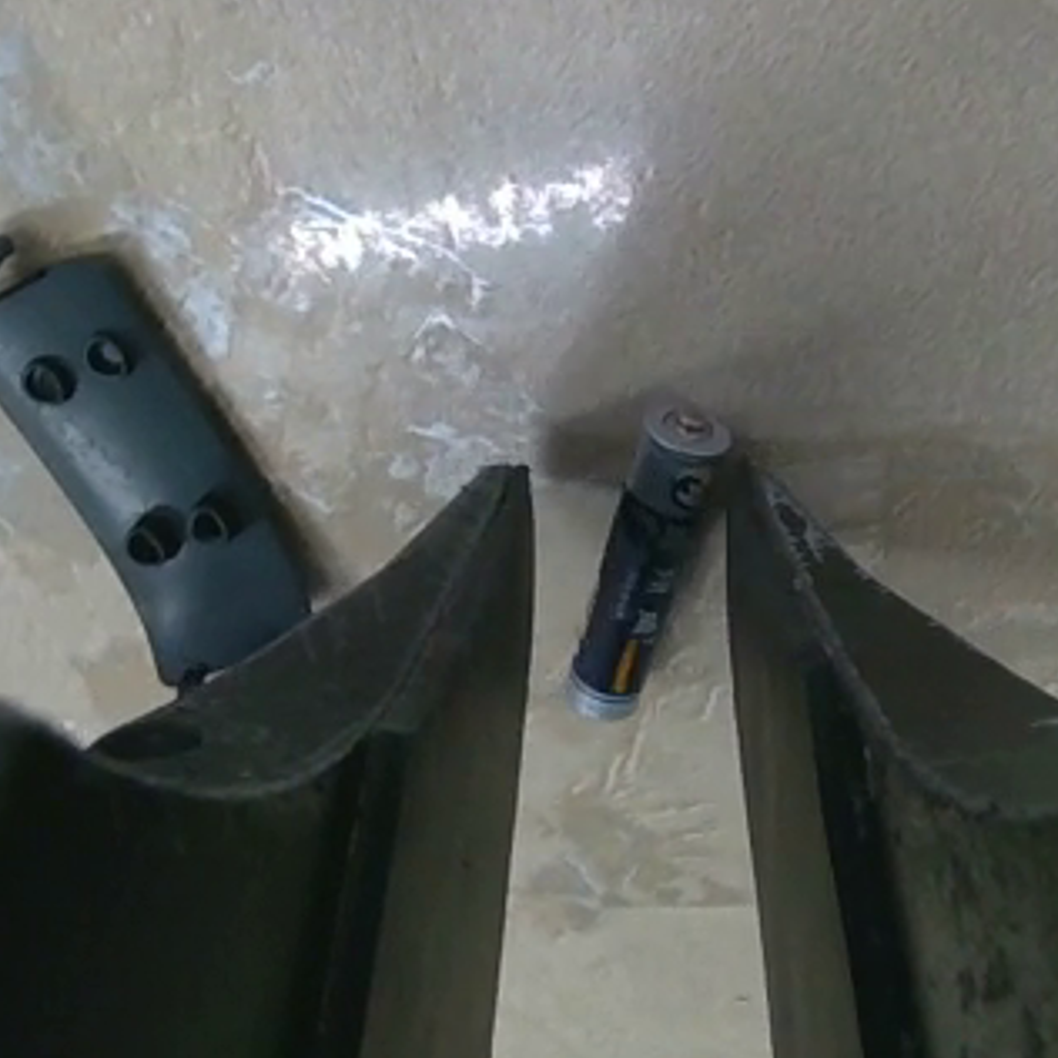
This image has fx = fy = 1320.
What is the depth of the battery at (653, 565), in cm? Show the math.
Real span ≈ 1.0 cm
Edges: (603, 550), (687, 576)
Apparent span = √((687 - 603)² + (576 - 550)²) = 88 px
Depth = focal length × real span / apparent span = 1320 × 1.0 / 88 = 15.0 cm
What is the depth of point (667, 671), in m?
0.17
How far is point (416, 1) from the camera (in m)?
0.14
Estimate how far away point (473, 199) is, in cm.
14.3
